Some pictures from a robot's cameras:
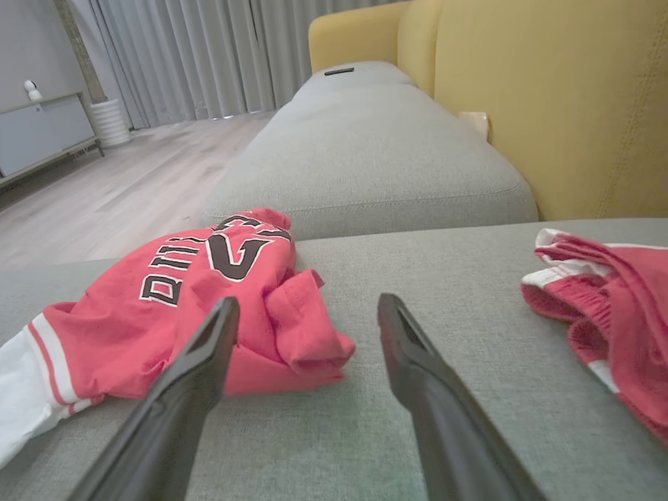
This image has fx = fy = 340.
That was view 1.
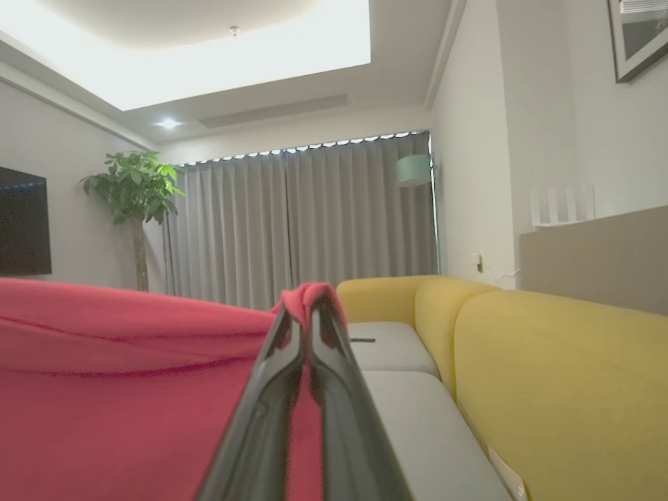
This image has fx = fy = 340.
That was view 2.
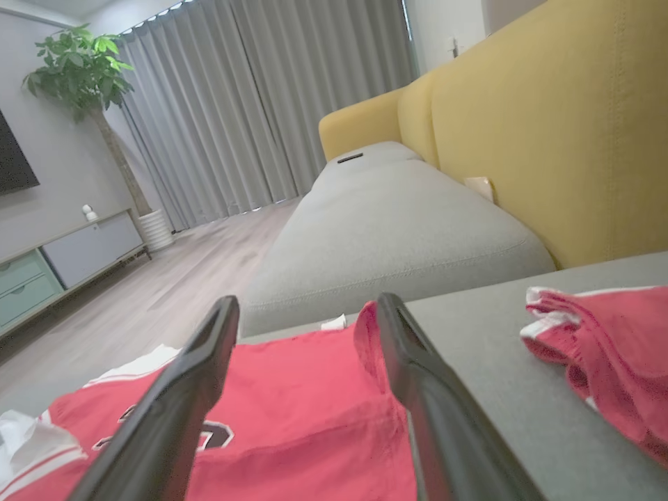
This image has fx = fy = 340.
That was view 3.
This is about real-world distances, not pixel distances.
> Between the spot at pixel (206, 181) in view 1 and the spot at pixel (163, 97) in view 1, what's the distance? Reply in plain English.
Straight-line distance, the spot at pixel (206, 181) in view 1 to the spot at pixel (163, 97) in view 1: 2.37 m.
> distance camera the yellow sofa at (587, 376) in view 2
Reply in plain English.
From where the picture was taken, the yellow sofa at (587, 376) in view 2 is about 0.52 m away.
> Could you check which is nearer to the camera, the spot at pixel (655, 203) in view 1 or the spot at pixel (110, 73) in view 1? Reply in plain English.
Between the spot at pixel (655, 203) in view 1 and the spot at pixel (110, 73) in view 1, the one that comes first in depth is the spot at pixel (655, 203) in view 1.
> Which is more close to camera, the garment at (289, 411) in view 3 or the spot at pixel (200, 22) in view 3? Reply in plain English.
Between the garment at (289, 411) in view 3 and the spot at pixel (200, 22) in view 3, the one closer to the camera is the garment at (289, 411) in view 3.
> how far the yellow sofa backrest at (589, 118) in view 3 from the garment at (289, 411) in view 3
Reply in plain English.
The yellow sofa backrest at (589, 118) in view 3 and the garment at (289, 411) in view 3 sit about 0.51 m from each other.
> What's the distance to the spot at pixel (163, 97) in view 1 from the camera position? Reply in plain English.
The spot at pixel (163, 97) in view 1 is at a depth of 3.53 m.
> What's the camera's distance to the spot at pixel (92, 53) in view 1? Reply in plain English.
The camera is separated from the spot at pixel (92, 53) in view 1 by 3.10 m.
